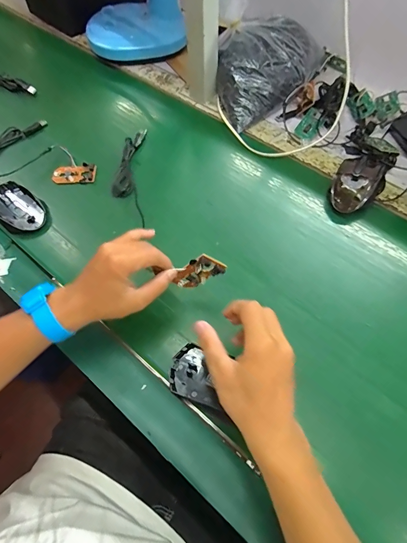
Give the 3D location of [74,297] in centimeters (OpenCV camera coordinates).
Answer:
(-13.4, 2.7, 33.6)

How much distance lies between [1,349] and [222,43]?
611 millimetres

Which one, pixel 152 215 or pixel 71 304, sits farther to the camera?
pixel 152 215

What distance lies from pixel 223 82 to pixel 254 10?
17.0 cm

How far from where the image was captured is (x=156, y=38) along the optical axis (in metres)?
0.693

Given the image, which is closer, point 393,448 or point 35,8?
point 393,448

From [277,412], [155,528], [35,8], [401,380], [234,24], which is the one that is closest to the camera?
[277,412]

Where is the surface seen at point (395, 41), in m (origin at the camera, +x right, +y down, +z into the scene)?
(0.386, -0.462, 0.655)

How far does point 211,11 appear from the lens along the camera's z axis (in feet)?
1.636

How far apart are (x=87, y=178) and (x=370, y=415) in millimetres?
636

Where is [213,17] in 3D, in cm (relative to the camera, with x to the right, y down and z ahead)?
(1.6, -39.8, 51.0)

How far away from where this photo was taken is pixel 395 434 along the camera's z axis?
1.787ft

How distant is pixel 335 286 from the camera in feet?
1.424

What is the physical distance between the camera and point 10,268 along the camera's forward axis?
0.454m

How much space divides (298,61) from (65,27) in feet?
2.327

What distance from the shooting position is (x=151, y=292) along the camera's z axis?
353mm

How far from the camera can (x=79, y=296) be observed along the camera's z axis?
1.092 feet

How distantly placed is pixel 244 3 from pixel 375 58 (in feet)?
1.001

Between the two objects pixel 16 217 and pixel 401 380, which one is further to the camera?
pixel 401 380

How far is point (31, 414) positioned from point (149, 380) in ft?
2.363

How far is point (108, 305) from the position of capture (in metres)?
0.335

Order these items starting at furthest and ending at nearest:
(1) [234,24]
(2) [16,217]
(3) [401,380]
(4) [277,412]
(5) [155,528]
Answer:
(1) [234,24] → (3) [401,380] → (2) [16,217] → (5) [155,528] → (4) [277,412]

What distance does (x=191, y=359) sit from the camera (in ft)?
1.274
